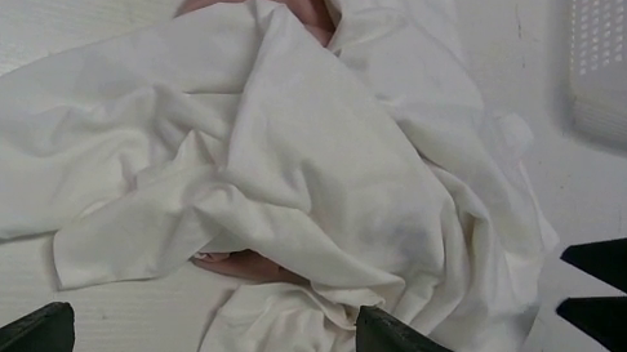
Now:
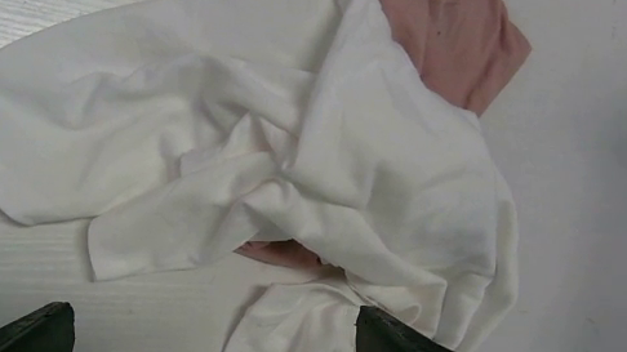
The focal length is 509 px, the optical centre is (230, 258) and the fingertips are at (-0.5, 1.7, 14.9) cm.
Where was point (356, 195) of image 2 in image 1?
[293, 193]
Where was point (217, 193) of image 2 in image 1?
[170, 203]
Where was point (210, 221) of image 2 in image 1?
[166, 229]
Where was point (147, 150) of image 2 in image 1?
[109, 170]
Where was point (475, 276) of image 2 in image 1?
[425, 276]
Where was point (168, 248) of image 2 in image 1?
[128, 256]
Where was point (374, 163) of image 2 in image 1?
[300, 161]
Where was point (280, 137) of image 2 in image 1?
[217, 146]
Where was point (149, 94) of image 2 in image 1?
[110, 124]
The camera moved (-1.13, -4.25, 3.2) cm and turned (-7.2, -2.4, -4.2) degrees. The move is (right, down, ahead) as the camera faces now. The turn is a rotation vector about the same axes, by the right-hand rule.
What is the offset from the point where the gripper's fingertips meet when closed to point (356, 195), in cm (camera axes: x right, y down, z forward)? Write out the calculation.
In image 1: (293, 193)
Lens distortion: small
Without the rotation = (293, 193) rotated by (7.2, 2.4, 4.2) degrees = (324, 132)
Disparity in y = 132 - 195 = -63 px
Pixels from centre = 132 - 258 = -126 px
Depth = (focal length * move down - pixels from centre * move ahead) / disparity = (509 * (-4.25) - (-126) * 3.2) / (-63) = (-2163.25 - (-403.2)) / (-63) = -1760.05 / (-63) = 27.9 cm
Right of the camera = (x - centre x) * depth / focal length = (356 - 230) * 27.9 / 509 = 6.9 cm
Down from the camera = (y - centre y) * depth / focal length = (195 - 258) * 27.9 / 509 = -3.5 cm
Offset = (right, down, depth) - fingertips = (6.9, -3.5, 27.9) - (-0.5, 1.7, 14.9) = (7.4, -5.2, 13.0) cm
Would the fingertips close on that exact spot? no
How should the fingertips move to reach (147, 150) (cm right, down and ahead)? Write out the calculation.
In image 1: (109, 170)
Lens distortion: small
Without the rotation = (109, 170) rotated by (7.2, 2.4, 4.2) degrees = (137, 95)
Disparity in y = 95 - 150 = -55 px
Pixels from centre = 95 - 258 = -163 px
Depth = (focal length * move down - pixels from centre * move ahead) / disparity = (509 * (-4.25) - (-163) * 3.2) / (-55) = (-2163.25 - (-521.6)) / (-55) = -1641.65 / (-55) = 29.8 cm
Right of the camera = (x - centre x) * depth / focal length = (147 - 230) * 29.8 / 509 = -4.9 cm
Down from the camera = (y - centre y) * depth / focal length = (150 - 258) * 29.8 / 509 = -6.3 cm
Offset = (right, down, depth) - fingertips = (-4.9, -6.3, 29.8) - (-0.5, 1.7, 14.9) = (-4.4, -8.0, 14.9) cm
Would the fingertips close on that exact spot? no
